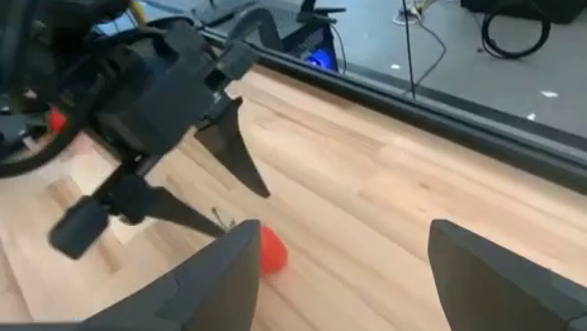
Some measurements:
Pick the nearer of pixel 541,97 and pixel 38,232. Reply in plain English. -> Pixel 38,232 is in front.
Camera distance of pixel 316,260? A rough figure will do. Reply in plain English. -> That's 34 centimeters.
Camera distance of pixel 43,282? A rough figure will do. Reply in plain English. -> Around 40 centimeters.
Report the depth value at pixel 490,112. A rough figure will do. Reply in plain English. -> That's 167 centimeters.
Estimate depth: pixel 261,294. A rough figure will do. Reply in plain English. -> Close to 33 centimeters.
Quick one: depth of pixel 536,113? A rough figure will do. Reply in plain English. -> The depth is 160 centimeters.
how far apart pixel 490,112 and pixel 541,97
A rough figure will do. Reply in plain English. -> Best guess: 23 centimeters.
